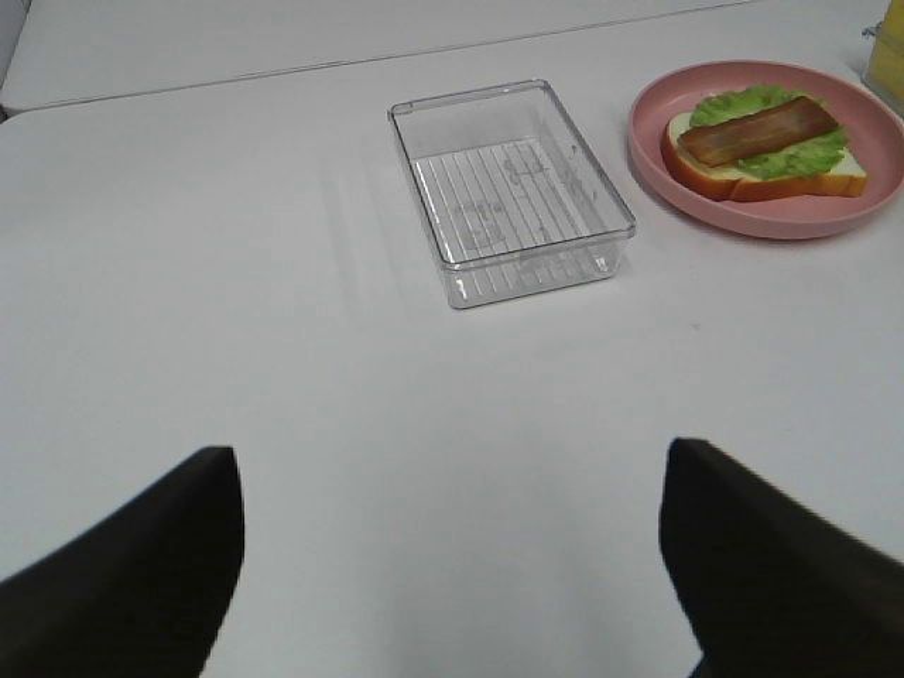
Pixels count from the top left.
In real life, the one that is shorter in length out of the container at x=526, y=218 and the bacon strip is the bacon strip.
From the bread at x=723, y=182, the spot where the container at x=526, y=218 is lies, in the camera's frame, 15 cm left, 2 cm down and 1 cm forward.
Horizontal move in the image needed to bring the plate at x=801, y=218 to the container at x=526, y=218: left.
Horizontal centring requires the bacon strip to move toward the left.
